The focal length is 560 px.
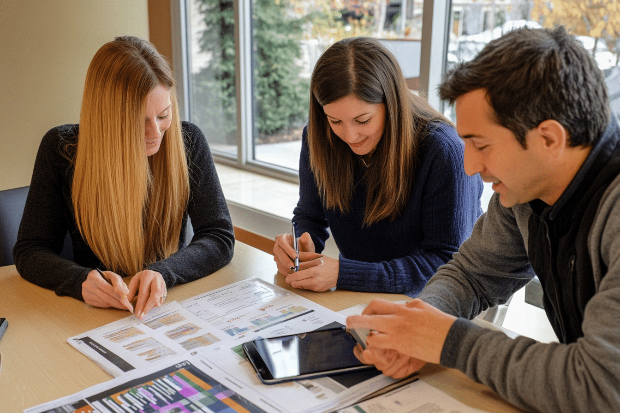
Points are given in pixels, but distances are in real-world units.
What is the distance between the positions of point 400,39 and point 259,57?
100 centimetres

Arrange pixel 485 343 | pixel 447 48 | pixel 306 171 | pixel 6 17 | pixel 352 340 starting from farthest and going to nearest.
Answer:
pixel 6 17
pixel 447 48
pixel 306 171
pixel 352 340
pixel 485 343

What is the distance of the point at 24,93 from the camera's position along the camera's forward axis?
2.84 metres

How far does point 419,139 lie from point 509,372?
816mm

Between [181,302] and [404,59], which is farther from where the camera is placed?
[404,59]

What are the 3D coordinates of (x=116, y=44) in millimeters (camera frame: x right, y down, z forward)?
(-499, -419, 1440)

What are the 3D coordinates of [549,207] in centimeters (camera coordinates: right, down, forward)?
(40, 0, 92)

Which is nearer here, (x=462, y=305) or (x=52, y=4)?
(x=462, y=305)

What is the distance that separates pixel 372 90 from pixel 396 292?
1.65 feet

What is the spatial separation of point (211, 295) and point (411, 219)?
575 millimetres

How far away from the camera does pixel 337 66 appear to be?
55.2 inches

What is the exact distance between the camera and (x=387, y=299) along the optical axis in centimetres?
124

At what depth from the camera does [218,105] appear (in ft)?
11.3

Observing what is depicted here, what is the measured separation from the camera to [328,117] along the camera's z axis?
1.47 m

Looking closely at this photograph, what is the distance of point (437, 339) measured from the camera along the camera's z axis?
2.80 ft

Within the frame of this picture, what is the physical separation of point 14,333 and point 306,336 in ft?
1.88

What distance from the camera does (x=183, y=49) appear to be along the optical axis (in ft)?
11.3

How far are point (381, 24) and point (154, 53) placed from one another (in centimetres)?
138

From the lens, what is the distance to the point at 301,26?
292cm

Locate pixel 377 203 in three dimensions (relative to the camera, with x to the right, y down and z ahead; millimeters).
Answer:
(183, -8, 1523)

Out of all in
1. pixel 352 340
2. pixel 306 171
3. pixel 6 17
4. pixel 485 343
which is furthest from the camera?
pixel 6 17

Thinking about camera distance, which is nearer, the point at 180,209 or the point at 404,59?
the point at 180,209

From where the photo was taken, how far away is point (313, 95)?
1.51 m
